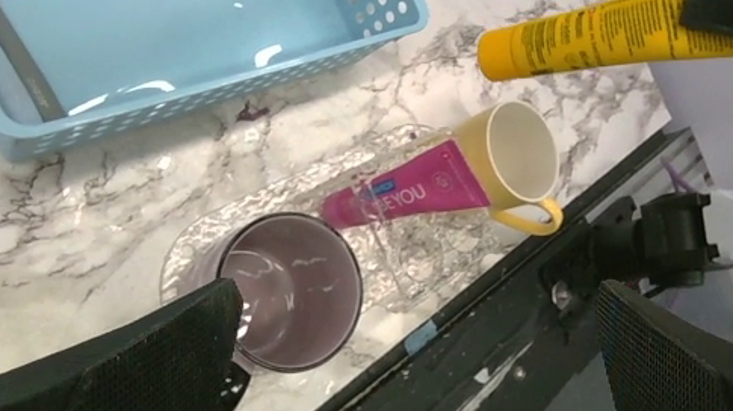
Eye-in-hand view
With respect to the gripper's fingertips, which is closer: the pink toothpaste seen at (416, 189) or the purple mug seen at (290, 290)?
the pink toothpaste
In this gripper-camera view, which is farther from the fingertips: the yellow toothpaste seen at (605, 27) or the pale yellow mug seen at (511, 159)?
the pale yellow mug
